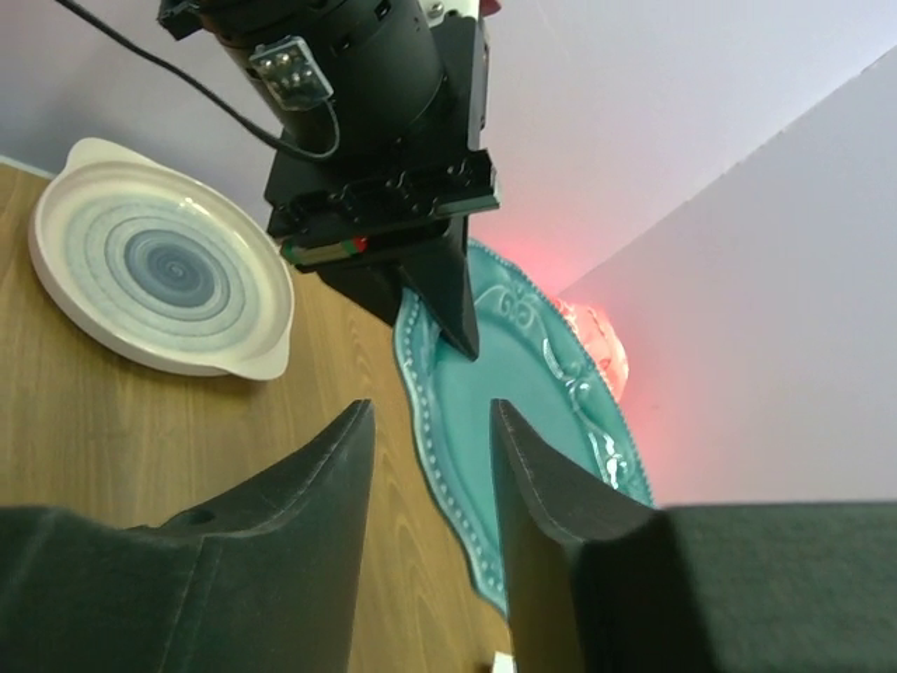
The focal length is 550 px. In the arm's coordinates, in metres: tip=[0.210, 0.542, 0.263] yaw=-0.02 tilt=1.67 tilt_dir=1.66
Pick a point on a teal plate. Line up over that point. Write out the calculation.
Teal plate: at (534, 365)
Where the gripper would land: (76, 653)
Gap right in the picture ≈ 0.108 m
Gap up in the picture ≈ 0.122 m
Picture right, in the arm's axes = (cos(yaw), sin(yaw)) = (cos(-0.02), sin(-0.02)) = (1.000, -0.020)
Picture up, in the arm's axes = (-sin(yaw), cos(yaw)) = (0.020, 1.000)
Move = gap right * picture right + gap up * picture up = 0.108 * (1.000, -0.020) + 0.122 * (0.020, 1.000) = (0.110, 0.120) m
Goal = tip + move = (0.210, 0.542) + (0.110, 0.120) = (0.320, 0.662) m
Length of the move = sqrt(0.110^2 + 0.120^2) = 0.163 m
Lined up before the move (within 0.02 m)? 0.163 >= 0.02, so no
